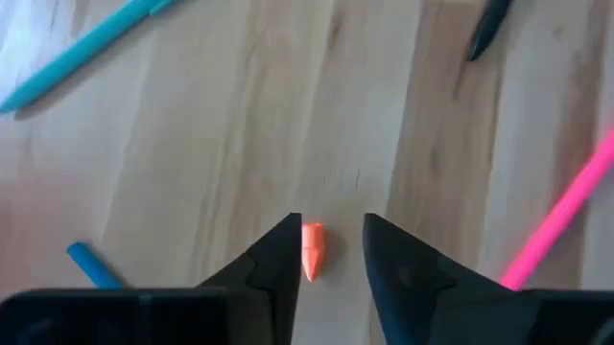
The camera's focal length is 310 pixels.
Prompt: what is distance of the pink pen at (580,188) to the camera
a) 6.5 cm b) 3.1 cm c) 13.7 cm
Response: c)

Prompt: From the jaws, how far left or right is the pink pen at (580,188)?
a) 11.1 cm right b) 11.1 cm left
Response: a)

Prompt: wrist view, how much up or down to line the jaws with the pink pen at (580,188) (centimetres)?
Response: 0.3 cm up

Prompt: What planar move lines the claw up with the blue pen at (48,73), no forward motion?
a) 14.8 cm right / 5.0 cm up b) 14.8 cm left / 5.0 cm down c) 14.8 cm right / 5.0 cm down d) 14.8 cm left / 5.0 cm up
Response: d)

